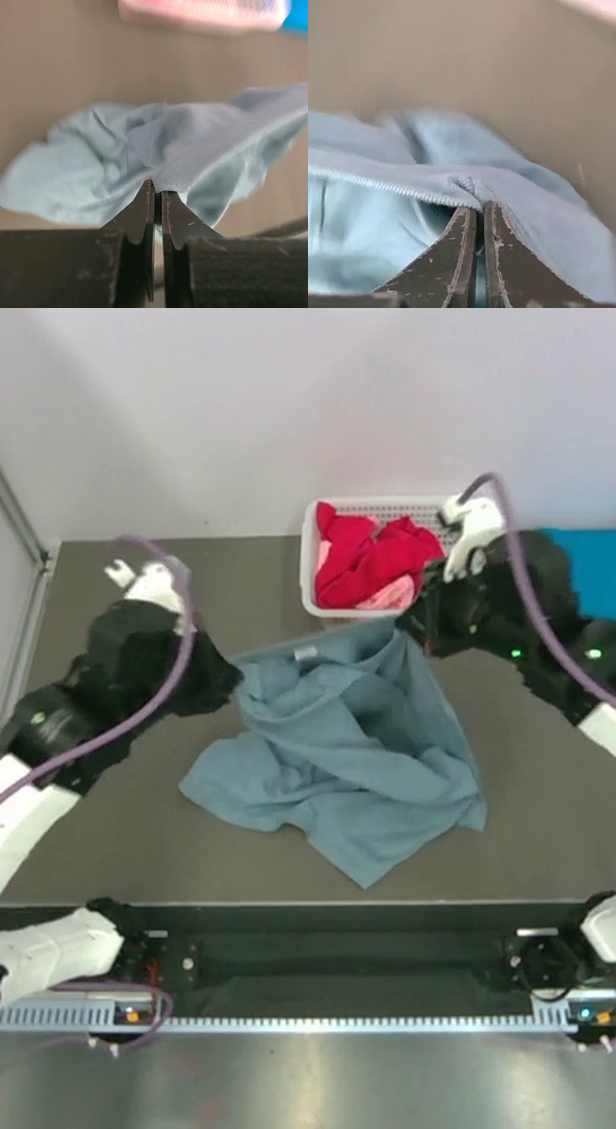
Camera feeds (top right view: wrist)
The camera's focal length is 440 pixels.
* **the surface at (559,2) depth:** 0.51 metres.
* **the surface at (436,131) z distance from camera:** 0.49 metres.
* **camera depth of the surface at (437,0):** 0.56 metres.
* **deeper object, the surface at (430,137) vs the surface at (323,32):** The surface at (323,32).
